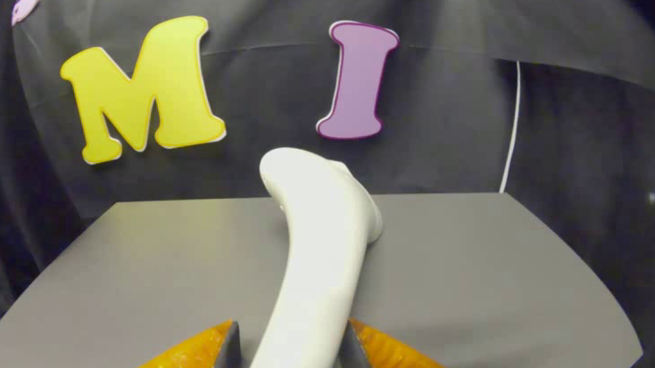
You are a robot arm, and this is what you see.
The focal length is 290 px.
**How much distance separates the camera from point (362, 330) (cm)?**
12.4

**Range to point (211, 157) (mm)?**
573

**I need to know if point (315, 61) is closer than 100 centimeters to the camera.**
Yes

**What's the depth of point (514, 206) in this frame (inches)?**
11.6

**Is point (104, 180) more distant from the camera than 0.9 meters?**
No

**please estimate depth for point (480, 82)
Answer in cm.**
53.7

